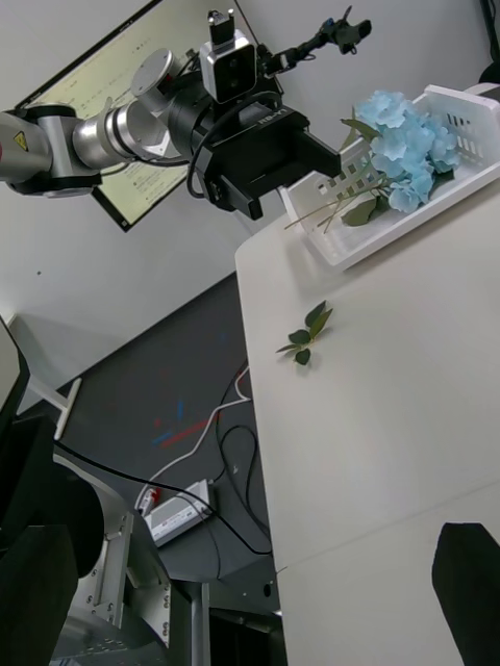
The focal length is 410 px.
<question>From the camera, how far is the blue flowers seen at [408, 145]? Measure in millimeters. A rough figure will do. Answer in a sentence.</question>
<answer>I'd say 723 millimetres.</answer>
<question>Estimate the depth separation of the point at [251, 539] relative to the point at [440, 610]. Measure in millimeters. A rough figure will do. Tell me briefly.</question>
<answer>Looks like 1059 millimetres.</answer>
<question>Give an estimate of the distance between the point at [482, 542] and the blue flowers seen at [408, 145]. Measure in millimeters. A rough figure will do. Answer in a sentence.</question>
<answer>The distance is about 781 millimetres.</answer>
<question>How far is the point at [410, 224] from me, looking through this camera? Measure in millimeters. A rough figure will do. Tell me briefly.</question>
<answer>709 millimetres.</answer>
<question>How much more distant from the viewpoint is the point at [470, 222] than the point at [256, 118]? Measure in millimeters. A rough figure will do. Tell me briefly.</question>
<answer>Roughly 283 millimetres farther from the camera.</answer>
